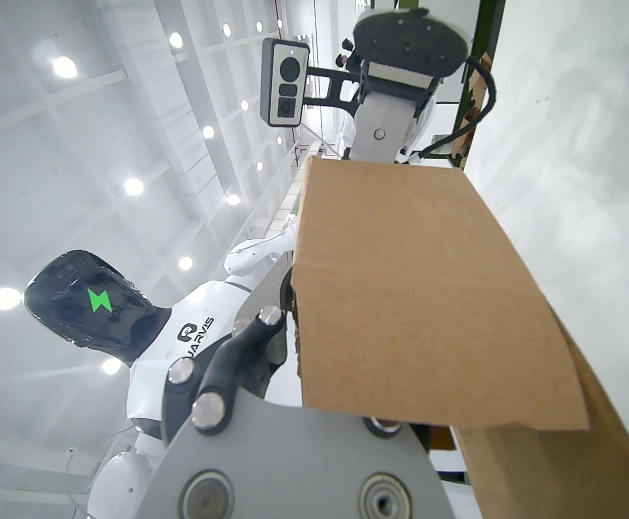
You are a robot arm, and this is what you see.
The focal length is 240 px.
Taking the spot at (189, 88) as the reference, the spot at (317, 43) is farther away by one hundred twenty-one centimetres.
The distance between the lens and the spot at (118, 69) is three hundred thirty centimetres.
The camera is separated from the spot at (86, 410) by two hundred ninety centimetres.
Of the spot at (130, 105) and the spot at (229, 346), the one farther from the camera is the spot at (130, 105).
The range from the camera to the spot at (203, 261) is four hundred seventy-five centimetres.
Taking depth into account, the spot at (86, 410) and the spot at (317, 43) are eight hundred twenty centimetres apart.
